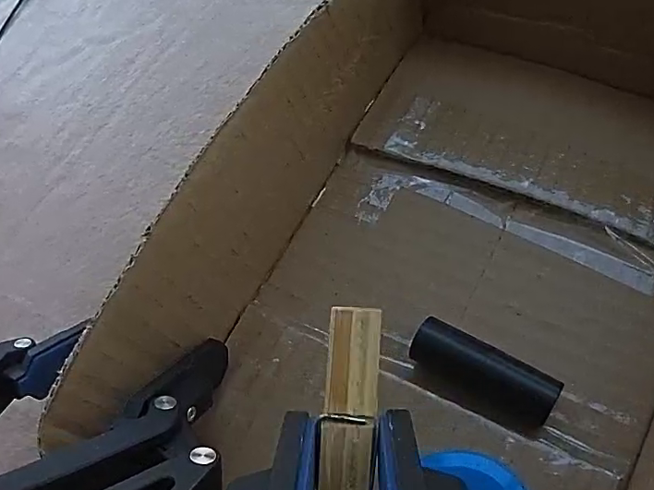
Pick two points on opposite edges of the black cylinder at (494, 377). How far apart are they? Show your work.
Physical size: about 5.1 cm
Edges: (414, 336), (552, 408)
Size in pixels = sqrt((552 - 414)^2 + (408 - 336)^2) = 156 px
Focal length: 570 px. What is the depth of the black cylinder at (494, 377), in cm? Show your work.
Depth = focal length * physical size / size in pixels = 570 * 5.1 / 156 = 18.6 cm
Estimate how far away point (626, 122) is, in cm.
22.1
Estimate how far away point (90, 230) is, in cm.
26.0
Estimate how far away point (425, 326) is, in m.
0.187
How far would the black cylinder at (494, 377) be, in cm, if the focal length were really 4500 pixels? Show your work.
Depth = focal length * physical size / size in pixels = 4500 * 5.1 / 156 = 147.1 cm
